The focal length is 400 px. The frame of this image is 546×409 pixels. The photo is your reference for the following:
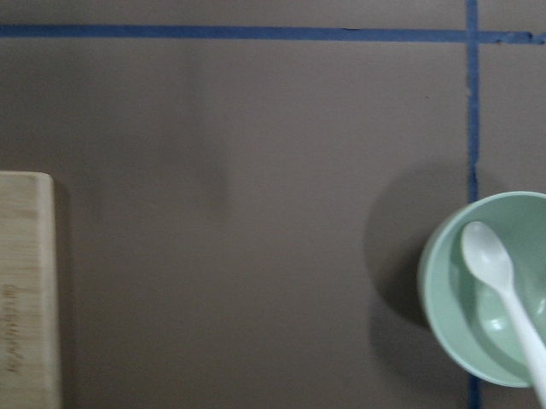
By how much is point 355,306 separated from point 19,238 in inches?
10.30

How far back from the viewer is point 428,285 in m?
0.272

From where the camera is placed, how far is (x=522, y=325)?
0.284 m

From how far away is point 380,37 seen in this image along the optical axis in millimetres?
317

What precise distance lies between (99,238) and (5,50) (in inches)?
6.56

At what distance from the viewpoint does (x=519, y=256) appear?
298 millimetres

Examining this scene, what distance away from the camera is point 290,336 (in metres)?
0.323

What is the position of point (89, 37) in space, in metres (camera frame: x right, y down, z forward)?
(-0.145, -0.133, 0.311)

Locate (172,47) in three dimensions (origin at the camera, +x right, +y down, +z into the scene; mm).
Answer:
(-79, -126, 312)

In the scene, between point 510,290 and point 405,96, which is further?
point 405,96

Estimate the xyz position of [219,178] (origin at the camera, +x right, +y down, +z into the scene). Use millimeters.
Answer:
(-43, -23, 317)

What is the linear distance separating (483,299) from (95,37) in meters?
0.366

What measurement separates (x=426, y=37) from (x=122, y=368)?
36.2cm

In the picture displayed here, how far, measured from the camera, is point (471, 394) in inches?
12.71

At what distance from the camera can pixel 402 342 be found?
12.76 inches

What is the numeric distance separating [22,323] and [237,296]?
0.159 metres

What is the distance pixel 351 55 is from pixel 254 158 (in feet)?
0.370

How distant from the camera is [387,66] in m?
0.318

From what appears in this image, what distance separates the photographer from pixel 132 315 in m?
0.320
